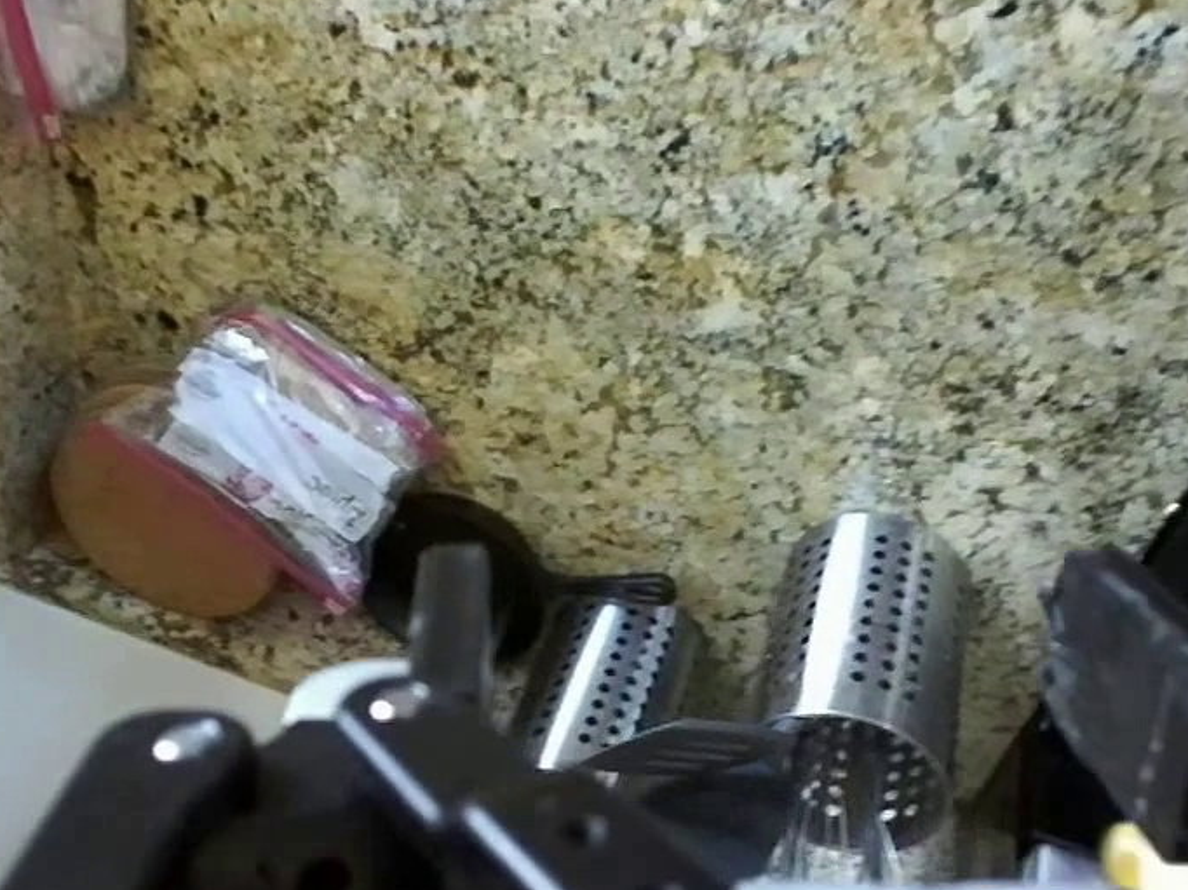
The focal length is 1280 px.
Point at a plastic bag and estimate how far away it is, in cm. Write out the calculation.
Pixel: (305, 441)
Edges: (191, 352), (385, 517)
Size in the image = √((385 − 191)² + (517 − 352)²) = 255 px
Actual size ≈ 16.6 cm
Distance = focal length × actual size ÷ size in the image = 1280 × 16.6 ÷ 255 = 83.3 cm
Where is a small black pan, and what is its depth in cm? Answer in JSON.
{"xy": [438, 519], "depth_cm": 92.4}
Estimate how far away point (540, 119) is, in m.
0.726
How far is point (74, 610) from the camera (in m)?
0.995
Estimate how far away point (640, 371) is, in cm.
81.2
